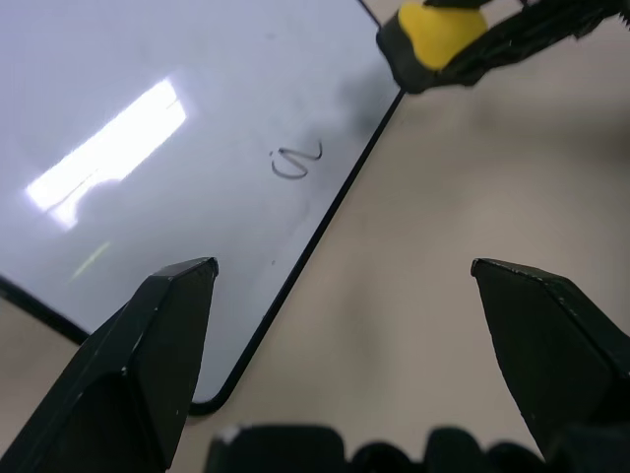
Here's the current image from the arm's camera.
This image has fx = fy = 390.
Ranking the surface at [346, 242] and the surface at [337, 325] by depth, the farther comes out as the surface at [346, 242].
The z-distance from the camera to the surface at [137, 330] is 6.3cm.
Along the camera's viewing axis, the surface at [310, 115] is 24.9cm out.
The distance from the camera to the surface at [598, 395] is 6.2cm.
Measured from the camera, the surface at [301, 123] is 24.3cm away.
